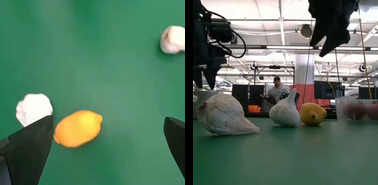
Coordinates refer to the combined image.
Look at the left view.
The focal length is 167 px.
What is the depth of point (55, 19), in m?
0.339
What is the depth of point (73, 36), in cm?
32.8
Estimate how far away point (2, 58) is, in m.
0.323
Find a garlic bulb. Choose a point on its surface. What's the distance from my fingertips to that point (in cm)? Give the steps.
Where the fingertips would meet: at (110, 121), depth ≈ 10.9 cm
Garlic bulb: at (35, 109), depth ≈ 25.8 cm
Forward = object depth - fingertip depth = 25.8 - 10.9 = 14.9 cm
Right of the fingertips ≈ -10.2 cm
Down from the fingertips ≈ 0.6 cm
Distance = √(forward² + right² + down²) = √(14.9² + (-10.2)² + 0.6²) = 18.1 cm
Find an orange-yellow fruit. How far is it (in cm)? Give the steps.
Location: (77, 129)
Opposite edges: (71, 114), (85, 142)
Span in the image = √((85 - 71)² + (142 - 114)²) = 31 px
Real span ≈ 4.8 cm
Distance from the camera = focal length · real span / span in the image = 167 · 4.8 / 31 = 25.9 cm
